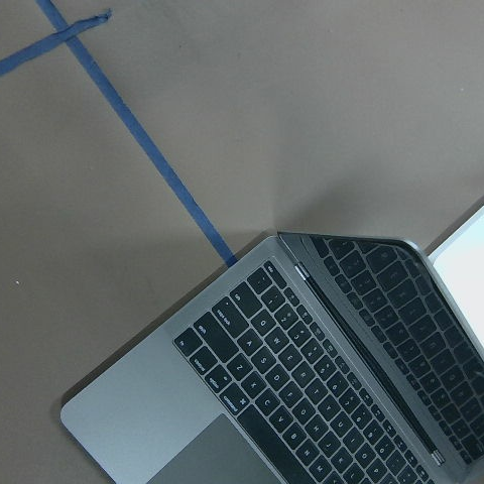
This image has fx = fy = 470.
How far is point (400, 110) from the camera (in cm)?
45.3
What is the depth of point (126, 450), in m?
0.35
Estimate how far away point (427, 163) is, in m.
0.46
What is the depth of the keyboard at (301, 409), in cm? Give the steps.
True size ≈ 10.1 cm
Edge pixels: (257, 445), (350, 371)
Apparent size = √((350 - 257)² + (445 - 371)²) = 119 px
Depth = focal length × true size / apparent size = 470 × 10.1 / 119 = 39.9 cm
